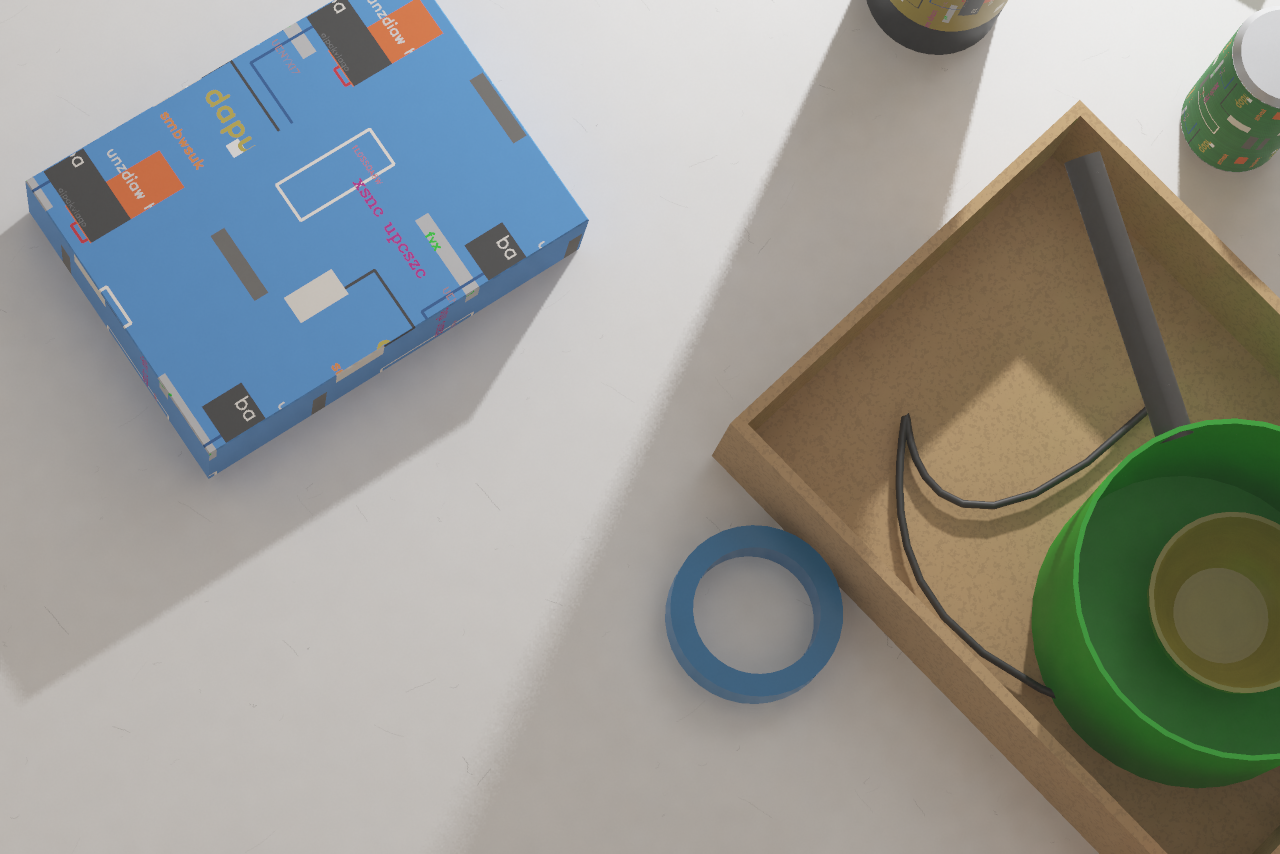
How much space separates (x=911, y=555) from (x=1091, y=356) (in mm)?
175

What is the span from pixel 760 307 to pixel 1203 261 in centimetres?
27.0

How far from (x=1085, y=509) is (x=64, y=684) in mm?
597

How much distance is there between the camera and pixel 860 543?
6.670 ft

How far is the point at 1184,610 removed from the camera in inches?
83.24

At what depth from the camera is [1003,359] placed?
2.150 metres

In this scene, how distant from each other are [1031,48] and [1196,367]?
22.7cm

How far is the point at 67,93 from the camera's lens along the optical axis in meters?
2.123

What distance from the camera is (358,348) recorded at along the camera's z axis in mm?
2044

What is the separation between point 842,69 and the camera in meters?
2.190

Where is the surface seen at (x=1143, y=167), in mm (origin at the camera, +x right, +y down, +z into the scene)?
(303, -156, 2117)

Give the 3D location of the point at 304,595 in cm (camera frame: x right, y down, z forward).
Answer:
(-19.6, 9.9, 206.1)

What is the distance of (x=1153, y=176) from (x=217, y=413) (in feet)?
1.894

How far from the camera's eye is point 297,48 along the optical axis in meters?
2.088

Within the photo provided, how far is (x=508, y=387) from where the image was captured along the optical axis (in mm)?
2109

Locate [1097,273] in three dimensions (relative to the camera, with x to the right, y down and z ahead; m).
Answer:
(0.282, -0.095, 2.173)

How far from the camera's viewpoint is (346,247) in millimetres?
2059

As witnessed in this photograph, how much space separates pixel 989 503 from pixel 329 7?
1.621 ft
